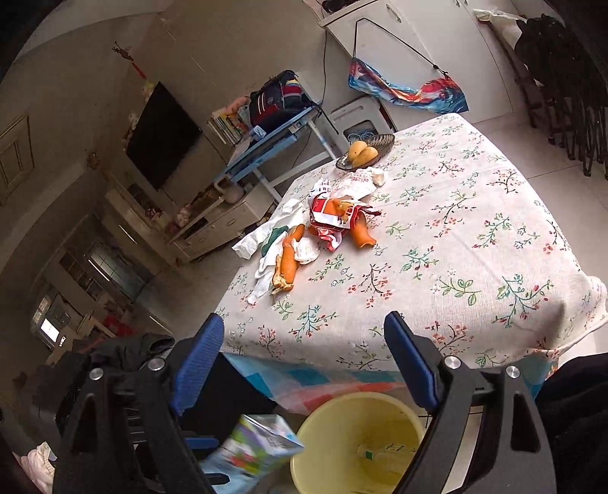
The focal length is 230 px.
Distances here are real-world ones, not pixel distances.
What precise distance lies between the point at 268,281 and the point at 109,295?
17.279ft

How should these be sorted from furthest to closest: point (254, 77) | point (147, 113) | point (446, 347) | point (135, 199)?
point (135, 199), point (147, 113), point (254, 77), point (446, 347)

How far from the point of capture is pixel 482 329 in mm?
128

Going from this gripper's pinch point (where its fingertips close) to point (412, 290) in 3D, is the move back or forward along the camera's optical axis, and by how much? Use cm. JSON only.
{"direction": "forward", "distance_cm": 5.7}

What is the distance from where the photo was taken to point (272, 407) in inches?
14.98

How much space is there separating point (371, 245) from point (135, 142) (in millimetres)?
2850

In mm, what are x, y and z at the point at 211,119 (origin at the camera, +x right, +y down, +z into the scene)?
(-689, -1010, 1429)

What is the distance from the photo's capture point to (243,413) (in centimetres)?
31.3

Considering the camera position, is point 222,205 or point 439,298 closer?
point 439,298

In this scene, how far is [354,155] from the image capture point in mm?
473

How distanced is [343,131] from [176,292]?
234.2 cm

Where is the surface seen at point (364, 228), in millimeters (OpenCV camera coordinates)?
(75, -33, 280)

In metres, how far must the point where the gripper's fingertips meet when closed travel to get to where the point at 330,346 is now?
0.099

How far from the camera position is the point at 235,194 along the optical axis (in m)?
1.733

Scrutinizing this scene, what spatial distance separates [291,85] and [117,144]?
8.460 feet

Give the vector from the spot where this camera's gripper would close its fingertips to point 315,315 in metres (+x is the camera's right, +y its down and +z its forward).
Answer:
(0.012, 0.026, 0.110)

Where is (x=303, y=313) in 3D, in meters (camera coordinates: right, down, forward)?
(0.000, 0.064, 0.254)

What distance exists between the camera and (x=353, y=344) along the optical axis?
0.639ft

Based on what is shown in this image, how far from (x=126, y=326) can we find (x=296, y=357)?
3850 millimetres

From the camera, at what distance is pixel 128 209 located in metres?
3.231

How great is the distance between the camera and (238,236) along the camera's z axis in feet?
6.651

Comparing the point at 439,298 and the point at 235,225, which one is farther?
the point at 235,225

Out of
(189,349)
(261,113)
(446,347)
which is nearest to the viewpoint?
(189,349)

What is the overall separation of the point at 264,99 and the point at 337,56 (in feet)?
1.897

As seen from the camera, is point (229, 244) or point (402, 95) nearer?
point (402, 95)

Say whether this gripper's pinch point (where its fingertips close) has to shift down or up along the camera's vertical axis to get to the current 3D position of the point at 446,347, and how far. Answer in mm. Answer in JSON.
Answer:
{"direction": "down", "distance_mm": 36}

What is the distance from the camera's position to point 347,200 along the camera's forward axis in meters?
0.306
